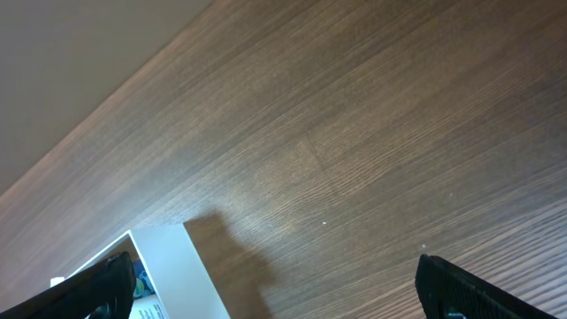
Would you say pixel (62, 100) or pixel (362, 283) is farther from the camera?
In this photo, of pixel (62, 100) and pixel (362, 283), the more distant one is pixel (62, 100).
what is distance between pixel (552, 106) and pixel (336, 87)
Roughly is fine.
The Euclidean distance from pixel (552, 106) to pixel (336, 87) measures 9 in.
Which of the two, pixel (117, 91) or pixel (552, 106), is further from the camera?
From the camera's viewpoint, the farther of pixel (117, 91) and pixel (552, 106) is pixel (117, 91).
Tell me the distance from the viewpoint to pixel (336, 87). Roughly is fine.
Pixel (336, 87) has a depth from the camera of 16 in.
Tell me how far into the scene pixel (24, 13) sits, measured from the camera. Roughly is fine.
From where the picture was taken, pixel (24, 13) is about 14 in away.
Pixel (184, 185) — depth? Roughly is fine.
Looking through the camera, pixel (184, 185) is about 18 in away.
